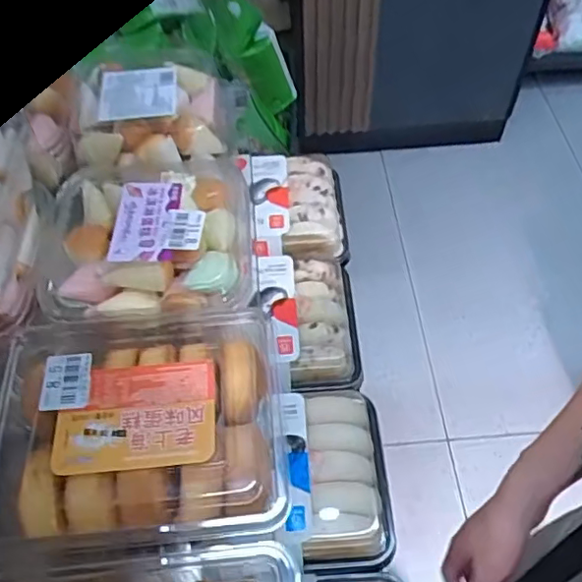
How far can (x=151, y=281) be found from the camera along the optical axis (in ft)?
1.451

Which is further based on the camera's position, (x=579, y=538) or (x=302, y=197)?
(x=302, y=197)

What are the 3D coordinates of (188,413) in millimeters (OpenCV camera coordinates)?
(-65, 77, 373)

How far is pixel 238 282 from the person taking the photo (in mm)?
447

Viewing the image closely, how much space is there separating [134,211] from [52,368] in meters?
0.132

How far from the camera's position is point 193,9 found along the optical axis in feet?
3.292

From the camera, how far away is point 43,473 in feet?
1.179

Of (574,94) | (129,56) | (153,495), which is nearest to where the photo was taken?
(153,495)

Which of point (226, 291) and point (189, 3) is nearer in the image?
point (226, 291)

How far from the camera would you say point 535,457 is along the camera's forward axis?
46.3 cm

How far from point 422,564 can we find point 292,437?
778 mm

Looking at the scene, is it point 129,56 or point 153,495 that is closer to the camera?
point 153,495

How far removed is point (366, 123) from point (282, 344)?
1188 millimetres

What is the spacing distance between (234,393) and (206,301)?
3.16 inches

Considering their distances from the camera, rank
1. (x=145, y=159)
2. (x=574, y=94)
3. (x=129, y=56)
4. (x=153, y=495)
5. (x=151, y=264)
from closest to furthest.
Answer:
(x=153, y=495), (x=151, y=264), (x=145, y=159), (x=129, y=56), (x=574, y=94)

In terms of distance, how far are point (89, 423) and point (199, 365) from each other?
7.6 cm

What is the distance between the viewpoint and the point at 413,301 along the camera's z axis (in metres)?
1.879

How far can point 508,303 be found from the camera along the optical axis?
2014 millimetres

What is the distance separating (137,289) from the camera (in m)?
0.446

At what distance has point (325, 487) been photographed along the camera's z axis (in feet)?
1.649

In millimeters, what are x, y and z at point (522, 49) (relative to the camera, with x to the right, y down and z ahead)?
(562, -585, 1435)

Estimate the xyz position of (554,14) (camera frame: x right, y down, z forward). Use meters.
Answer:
(0.753, -0.789, 1.687)

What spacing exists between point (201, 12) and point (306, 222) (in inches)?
22.46
